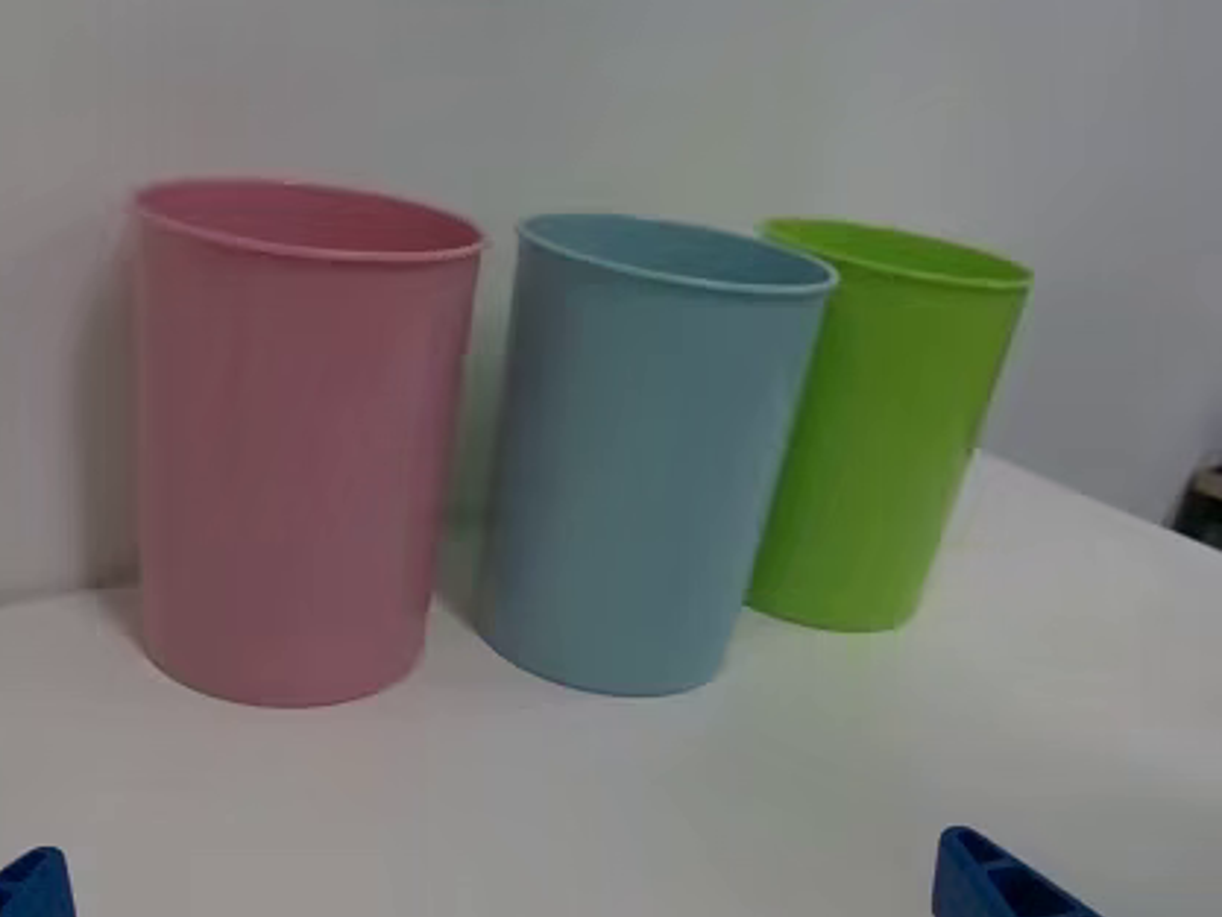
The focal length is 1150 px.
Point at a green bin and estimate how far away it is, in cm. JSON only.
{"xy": [874, 426], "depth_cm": 64.8}
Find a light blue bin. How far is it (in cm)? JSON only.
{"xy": [654, 455], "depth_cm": 55.0}
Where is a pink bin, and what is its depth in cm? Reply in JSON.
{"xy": [300, 443], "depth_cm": 49.9}
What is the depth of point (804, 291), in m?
0.528
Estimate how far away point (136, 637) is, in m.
0.592
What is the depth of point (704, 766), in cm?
55.3
